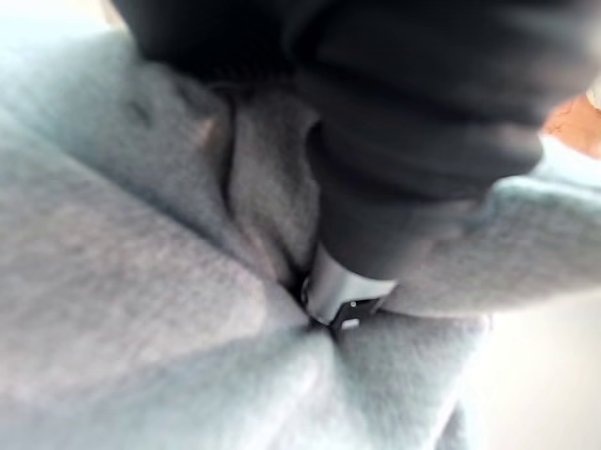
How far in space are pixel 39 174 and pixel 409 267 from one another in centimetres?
9.0

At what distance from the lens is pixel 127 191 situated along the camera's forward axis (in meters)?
0.074

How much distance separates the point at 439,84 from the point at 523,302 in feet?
0.229

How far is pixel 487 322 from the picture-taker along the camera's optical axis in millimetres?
92

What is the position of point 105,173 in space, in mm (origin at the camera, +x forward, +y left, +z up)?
(74, 52, 16)

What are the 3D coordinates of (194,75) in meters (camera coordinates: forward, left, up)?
(0.073, 0.029, 0.041)

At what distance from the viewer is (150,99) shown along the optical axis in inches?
2.93

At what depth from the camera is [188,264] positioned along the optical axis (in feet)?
0.241

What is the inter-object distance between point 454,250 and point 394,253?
0.067ft

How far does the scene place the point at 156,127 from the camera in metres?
0.075

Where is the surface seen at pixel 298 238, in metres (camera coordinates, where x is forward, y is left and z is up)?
(0.079, 0.003, -0.001)

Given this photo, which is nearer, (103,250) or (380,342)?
(103,250)

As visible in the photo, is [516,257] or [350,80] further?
[516,257]

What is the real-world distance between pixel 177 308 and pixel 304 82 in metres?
0.059

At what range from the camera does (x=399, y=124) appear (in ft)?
0.154

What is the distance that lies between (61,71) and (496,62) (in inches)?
3.73

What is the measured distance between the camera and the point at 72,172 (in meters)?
0.067

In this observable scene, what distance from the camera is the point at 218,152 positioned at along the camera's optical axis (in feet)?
0.254

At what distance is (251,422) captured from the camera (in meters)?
0.069
